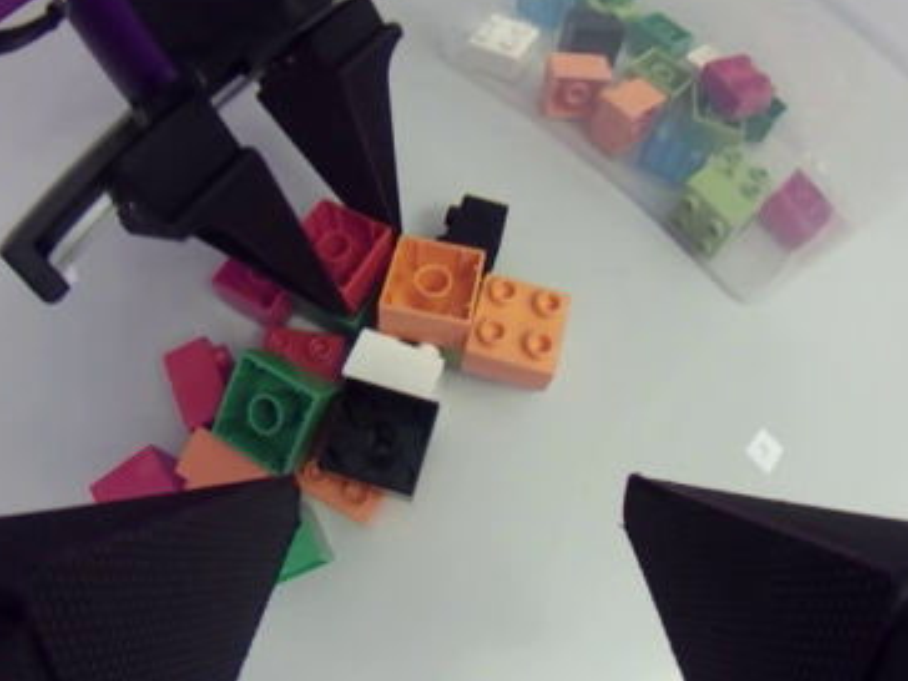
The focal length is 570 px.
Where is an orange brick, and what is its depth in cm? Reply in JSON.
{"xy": [522, 313], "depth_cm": 19.5}
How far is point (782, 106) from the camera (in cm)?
16.2
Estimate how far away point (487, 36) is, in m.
0.262
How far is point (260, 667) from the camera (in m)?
0.177
